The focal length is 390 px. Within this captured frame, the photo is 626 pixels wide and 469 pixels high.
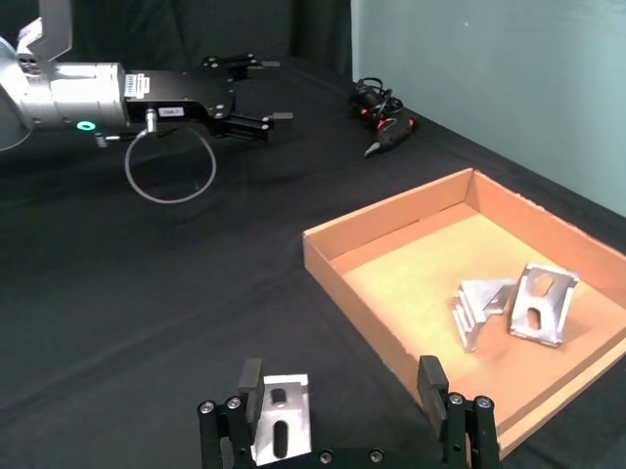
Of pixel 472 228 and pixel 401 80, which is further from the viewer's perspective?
pixel 401 80

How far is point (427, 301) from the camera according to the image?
1.035ft

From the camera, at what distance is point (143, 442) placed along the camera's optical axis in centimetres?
23.2

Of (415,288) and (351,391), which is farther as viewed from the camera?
(415,288)

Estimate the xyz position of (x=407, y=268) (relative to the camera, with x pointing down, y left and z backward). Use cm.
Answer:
(2.9, -8.4, -34.4)

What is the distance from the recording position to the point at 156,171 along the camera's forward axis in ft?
1.525

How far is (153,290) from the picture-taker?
323mm

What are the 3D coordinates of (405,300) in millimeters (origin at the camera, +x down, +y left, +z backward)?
(54, -76, -316)

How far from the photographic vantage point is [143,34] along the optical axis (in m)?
0.773

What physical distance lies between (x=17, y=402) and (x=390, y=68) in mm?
1024

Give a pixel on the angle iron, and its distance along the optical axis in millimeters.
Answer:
(279,418), 234 millimeters

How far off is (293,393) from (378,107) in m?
0.414

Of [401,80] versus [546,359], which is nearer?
[546,359]

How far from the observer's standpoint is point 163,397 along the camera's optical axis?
0.833 feet

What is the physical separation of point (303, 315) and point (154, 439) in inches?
5.12

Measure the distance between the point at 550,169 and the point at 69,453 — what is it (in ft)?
2.715

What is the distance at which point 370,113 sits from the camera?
21.01 inches

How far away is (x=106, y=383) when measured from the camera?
0.855 ft
